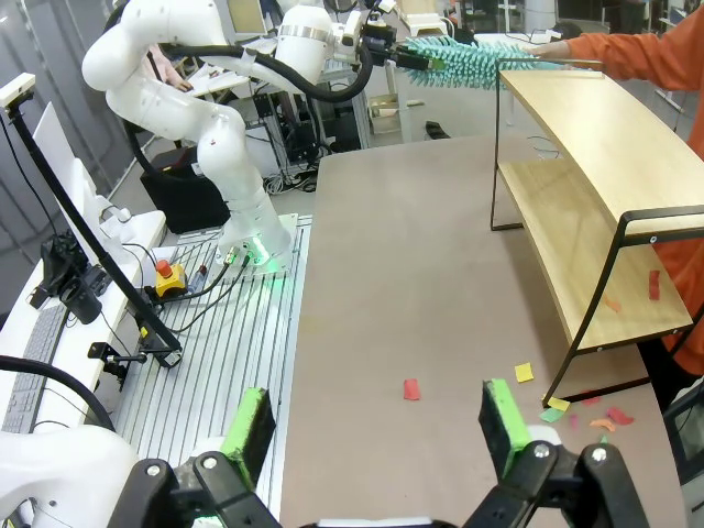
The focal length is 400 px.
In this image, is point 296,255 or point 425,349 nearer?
point 425,349

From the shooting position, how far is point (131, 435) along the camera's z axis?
2.676 ft

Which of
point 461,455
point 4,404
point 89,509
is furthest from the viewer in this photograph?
point 4,404

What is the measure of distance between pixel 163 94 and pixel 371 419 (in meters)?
0.719

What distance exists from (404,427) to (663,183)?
465 mm

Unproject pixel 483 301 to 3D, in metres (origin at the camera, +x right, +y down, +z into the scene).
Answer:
(0.246, 0.046, 0.659)

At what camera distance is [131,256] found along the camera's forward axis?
113.5 centimetres

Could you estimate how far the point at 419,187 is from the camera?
91.3 centimetres

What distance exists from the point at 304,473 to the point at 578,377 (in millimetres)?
436

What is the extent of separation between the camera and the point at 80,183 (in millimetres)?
1067

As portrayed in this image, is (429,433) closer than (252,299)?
Yes

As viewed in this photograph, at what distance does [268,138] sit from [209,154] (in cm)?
161.0

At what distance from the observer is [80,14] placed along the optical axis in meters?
1.844

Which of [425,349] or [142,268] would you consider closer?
[425,349]

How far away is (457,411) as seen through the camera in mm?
548

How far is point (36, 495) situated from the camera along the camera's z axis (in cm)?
27.2

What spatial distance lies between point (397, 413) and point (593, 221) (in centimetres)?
40.5

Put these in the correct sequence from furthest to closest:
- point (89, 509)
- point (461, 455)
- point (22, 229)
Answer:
point (22, 229) > point (461, 455) > point (89, 509)

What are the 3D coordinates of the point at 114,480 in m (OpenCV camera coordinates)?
(-0.244, 0.222, 0.346)

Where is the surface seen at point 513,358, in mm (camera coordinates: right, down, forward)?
(268, 129, 574)

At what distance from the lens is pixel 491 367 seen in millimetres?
575

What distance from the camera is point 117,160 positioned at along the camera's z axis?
2555 millimetres

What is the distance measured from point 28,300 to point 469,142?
4.810ft
